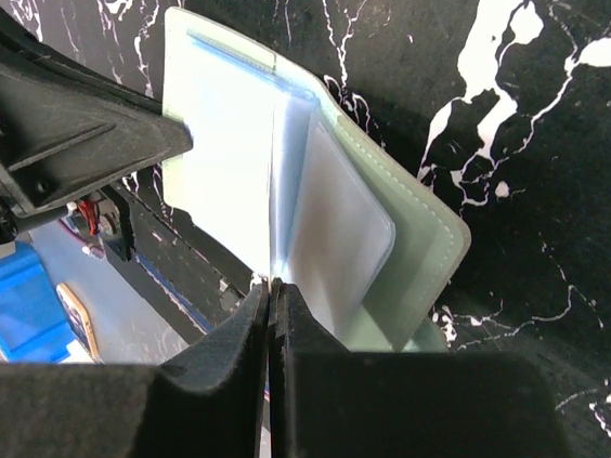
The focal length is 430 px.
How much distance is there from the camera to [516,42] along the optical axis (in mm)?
107

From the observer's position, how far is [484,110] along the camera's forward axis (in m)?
0.119

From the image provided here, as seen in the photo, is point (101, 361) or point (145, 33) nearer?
point (145, 33)

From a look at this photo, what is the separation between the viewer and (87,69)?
0.197 meters

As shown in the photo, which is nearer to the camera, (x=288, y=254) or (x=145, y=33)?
(x=288, y=254)

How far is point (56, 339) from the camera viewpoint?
2.505 feet

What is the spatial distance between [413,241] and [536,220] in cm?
3.5

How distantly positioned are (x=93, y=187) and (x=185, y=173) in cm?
4.3

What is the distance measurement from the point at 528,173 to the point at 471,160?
0.052 feet

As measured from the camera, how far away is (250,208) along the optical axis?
0.626 ft

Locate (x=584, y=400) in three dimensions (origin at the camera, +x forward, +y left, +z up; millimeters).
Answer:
(135, -89, -55)

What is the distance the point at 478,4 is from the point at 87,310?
66.2 centimetres

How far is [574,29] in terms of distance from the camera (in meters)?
0.098

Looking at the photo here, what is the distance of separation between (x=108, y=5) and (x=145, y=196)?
0.121m

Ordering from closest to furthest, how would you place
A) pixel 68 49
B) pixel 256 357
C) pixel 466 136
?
pixel 256 357 < pixel 466 136 < pixel 68 49

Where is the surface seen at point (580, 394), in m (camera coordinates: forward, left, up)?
(0.135, -0.088, -0.053)

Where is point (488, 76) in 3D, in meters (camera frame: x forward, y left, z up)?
(0.115, -0.048, 0.040)

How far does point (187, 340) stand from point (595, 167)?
0.330 meters

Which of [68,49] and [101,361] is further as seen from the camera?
[101,361]

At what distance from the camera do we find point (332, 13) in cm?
13.8

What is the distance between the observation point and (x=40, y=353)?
0.745 metres

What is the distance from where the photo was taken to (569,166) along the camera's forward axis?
0.111 metres

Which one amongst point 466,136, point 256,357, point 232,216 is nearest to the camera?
point 256,357
